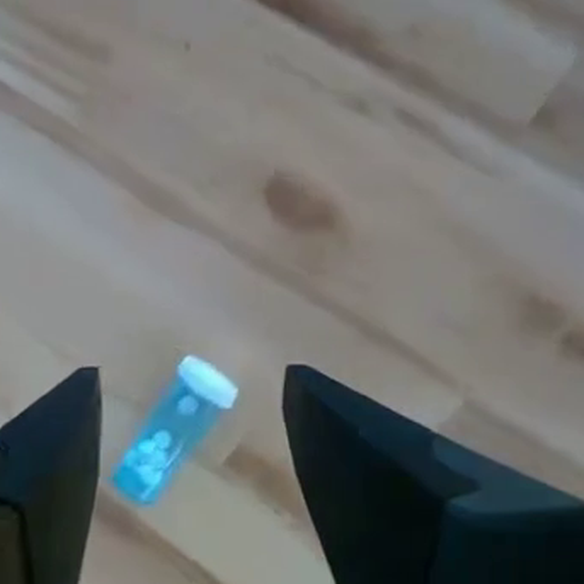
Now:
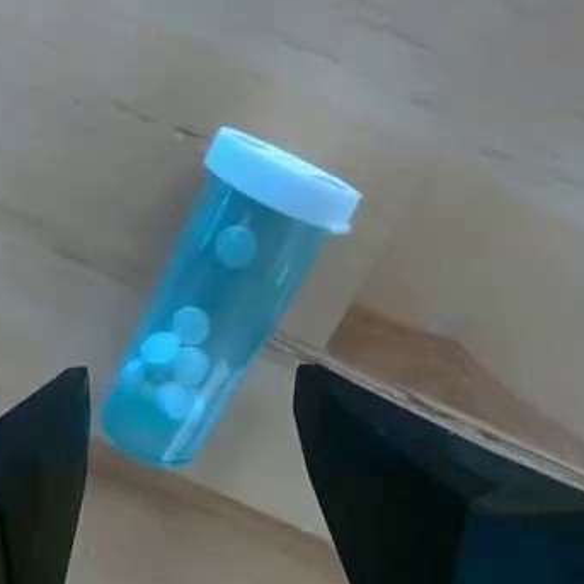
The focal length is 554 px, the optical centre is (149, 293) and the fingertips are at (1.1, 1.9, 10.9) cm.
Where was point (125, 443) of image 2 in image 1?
[122, 489]
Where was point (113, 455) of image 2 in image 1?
[112, 496]
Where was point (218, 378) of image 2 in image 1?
[169, 467]
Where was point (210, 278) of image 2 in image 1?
[173, 418]
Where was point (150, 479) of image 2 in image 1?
[132, 511]
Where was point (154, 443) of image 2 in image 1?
[136, 491]
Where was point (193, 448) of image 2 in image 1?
[154, 497]
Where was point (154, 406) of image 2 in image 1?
[137, 475]
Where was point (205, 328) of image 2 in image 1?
[168, 441]
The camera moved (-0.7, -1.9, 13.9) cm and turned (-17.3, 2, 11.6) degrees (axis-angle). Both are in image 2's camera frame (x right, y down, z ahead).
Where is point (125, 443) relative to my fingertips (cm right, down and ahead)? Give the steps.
In image 1: (122, 489)
Lens distortion: small
Corrected for the turn = (122, 489) rotated by (17.3, -2, -11.6) degrees = (126, 319)
Parallax in y = 319 - 443 = -124 px
Pixels from centre = 319 - 293 = 26 px
Depth = (focal length · move down - pixels from centre · move ahead) / parallax = (554 · (-1.9) - 26 · 13.9) / (-124) = (-1052.6 - 361.4) / (-124) = -1414 / (-124) = 11.4 cm
Right of the camera = (x - centre x) · depth / focal length = (125 - 149) · 11.4 / 554 = -0.5 cm
Down from the camera = (y - centre y) · depth / focal length = (443 - 293) · 11.4 / 554 = 3.1 cm
From the fingertips = (right, down, depth) - fingertips = (-0.5, 3.1, 11.4) - (1.1, 1.9, 10.9) = (-1.6, 1.2, 0.5) cm
Between the fingers? maybe
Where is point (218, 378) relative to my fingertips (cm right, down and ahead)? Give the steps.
In image 1: (169, 467)
Lens distortion: small
Corrected for the turn = (169, 467) rotated by (17.3, -2, -11.6) degrees = (166, 290)
Parallax in y = 290 - 378 = -88 px
Pixels from centre = 290 - 293 = -3 px
Depth = (focal length · move down - pixels from centre · move ahead) / parallax = (554 · (-1.9) - (-3) · 13.9) / (-88) = (-1052.6 - (-41.7)) / (-88) = -1010.9 / (-88) = 11.5 cm
Right of the camera = (x - centre x) · depth / focal length = (218 - 149) · 11.5 / 554 = 1.4 cm
Down from the camera = (y - centre y) · depth / focal length = (378 - 293) · 11.5 / 554 = 1.8 cm
From the fingertips = (right, down, depth) - fingertips = (1.4, 1.8, 11.5) - (1.1, 1.9, 10.9) = (0.3, -0.1, 0.6) cm
Between the fingers? maybe
